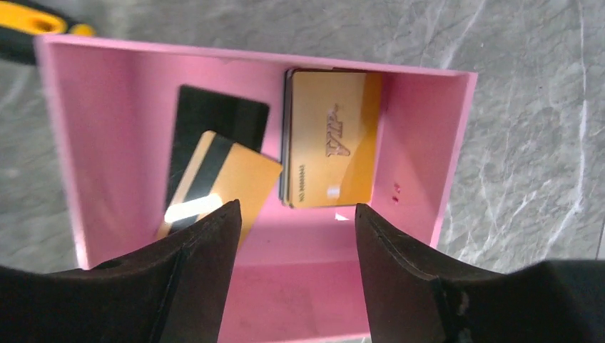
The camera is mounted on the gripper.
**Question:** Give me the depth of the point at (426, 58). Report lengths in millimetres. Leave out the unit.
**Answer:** 204

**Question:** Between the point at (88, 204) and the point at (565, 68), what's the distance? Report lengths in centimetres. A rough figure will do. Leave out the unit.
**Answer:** 31

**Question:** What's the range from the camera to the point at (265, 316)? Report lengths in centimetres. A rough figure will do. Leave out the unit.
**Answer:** 18

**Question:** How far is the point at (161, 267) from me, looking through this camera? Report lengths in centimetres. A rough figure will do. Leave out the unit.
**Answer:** 7

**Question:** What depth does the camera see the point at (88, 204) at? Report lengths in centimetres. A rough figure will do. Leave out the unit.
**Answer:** 13

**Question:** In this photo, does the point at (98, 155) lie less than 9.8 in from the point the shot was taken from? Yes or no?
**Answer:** yes

